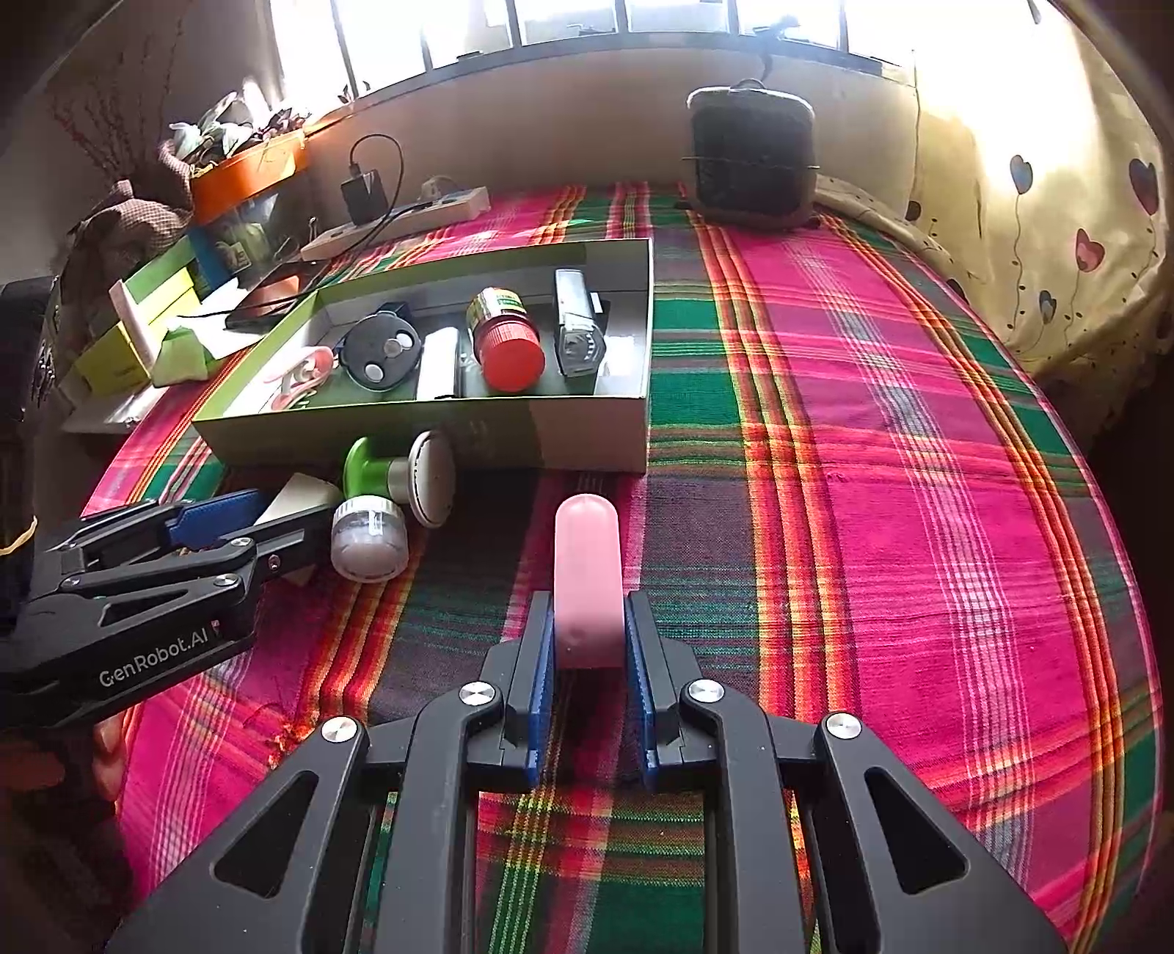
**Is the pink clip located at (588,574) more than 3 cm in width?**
No

